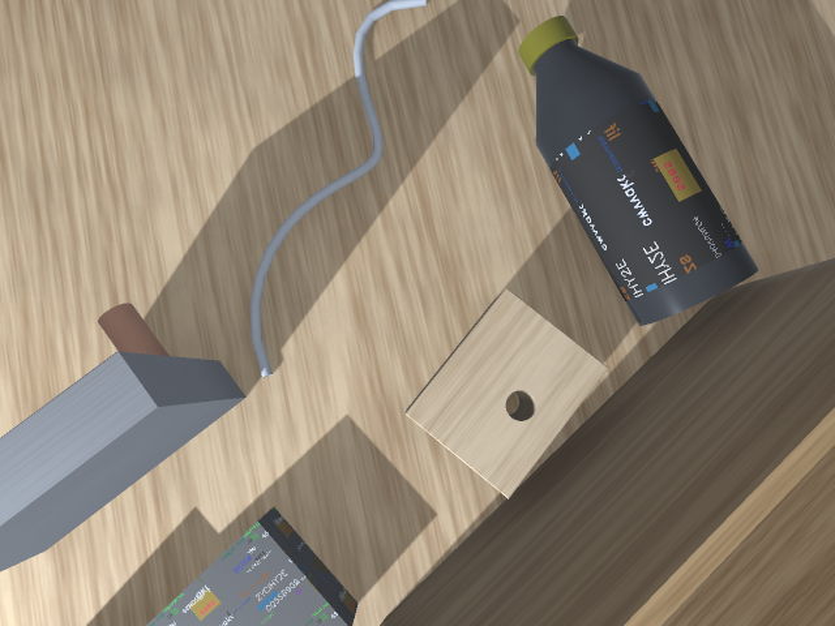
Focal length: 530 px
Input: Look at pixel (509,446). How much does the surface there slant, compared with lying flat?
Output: 0°
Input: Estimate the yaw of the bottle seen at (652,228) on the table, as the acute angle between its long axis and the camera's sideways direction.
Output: 63°
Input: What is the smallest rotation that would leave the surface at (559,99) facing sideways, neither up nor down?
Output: 37°
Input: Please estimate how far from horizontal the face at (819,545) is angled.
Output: 0°
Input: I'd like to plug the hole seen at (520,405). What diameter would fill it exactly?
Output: 1.5 cm
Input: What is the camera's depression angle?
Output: 83°
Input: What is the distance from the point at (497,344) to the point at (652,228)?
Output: 9.2 cm
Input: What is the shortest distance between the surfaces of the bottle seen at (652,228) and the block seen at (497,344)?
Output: 3.2 cm
